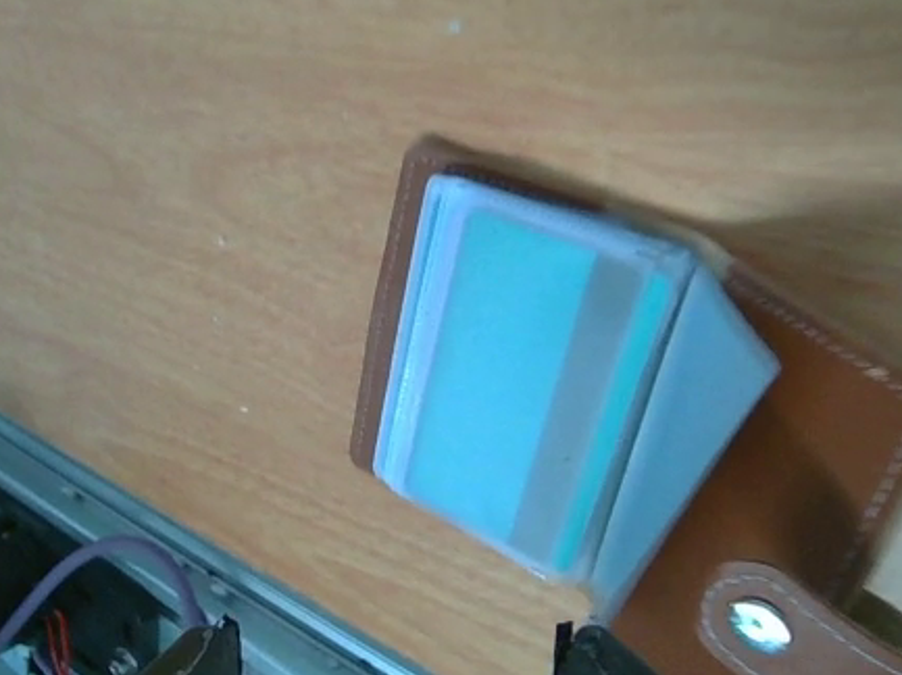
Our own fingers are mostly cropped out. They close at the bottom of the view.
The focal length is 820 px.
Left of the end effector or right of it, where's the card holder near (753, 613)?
right

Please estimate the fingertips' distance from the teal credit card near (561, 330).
approx. 12.1 centimetres

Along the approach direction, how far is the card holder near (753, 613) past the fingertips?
approx. 3.3 centimetres

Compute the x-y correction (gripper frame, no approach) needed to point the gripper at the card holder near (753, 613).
right: 5.9 centimetres; down: 2.2 centimetres

